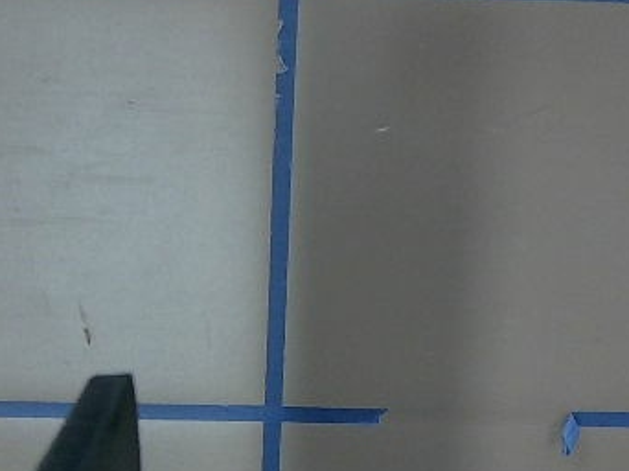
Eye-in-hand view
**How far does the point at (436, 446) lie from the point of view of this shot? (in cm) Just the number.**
49.8

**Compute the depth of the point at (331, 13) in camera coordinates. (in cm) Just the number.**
42.3

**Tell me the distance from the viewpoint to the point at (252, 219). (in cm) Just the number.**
45.4

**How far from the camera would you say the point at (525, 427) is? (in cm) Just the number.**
49.6

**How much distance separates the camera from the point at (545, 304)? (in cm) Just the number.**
47.3

